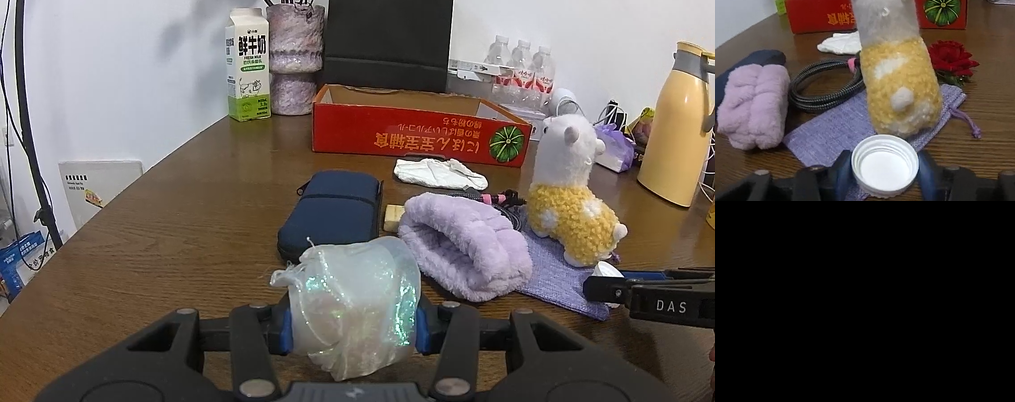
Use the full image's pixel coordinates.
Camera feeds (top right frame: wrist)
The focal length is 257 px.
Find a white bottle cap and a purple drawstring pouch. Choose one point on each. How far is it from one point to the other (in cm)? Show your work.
White bottle cap: at (884, 166), depth ≈ 14.0 cm
Purple drawstring pouch: at (843, 123), depth ≈ 21.5 cm
Difference in the image plane ≈ 3.9 cm
Depth difference = 21.5 − 14.0 = 7.5 cm
Distance = √(difference in the image plane² + depth difference²) = √(3.9² + 7.5²) = 8.5 cm
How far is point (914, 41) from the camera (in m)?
0.196
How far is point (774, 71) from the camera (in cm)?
21.2
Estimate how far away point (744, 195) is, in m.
0.076
